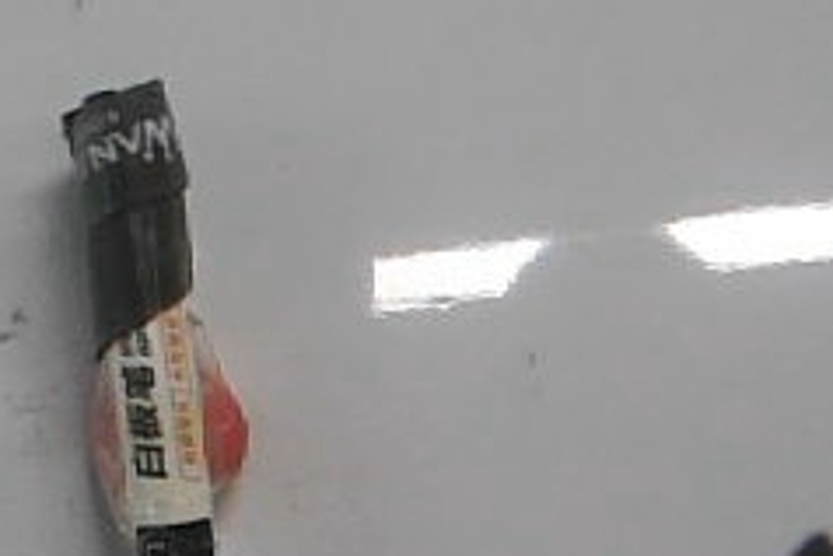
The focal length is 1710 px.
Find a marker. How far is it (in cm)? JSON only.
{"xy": [124, 141], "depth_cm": 31.3}
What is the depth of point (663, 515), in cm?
33.3
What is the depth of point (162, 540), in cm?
31.3
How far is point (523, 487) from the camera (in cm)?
33.6
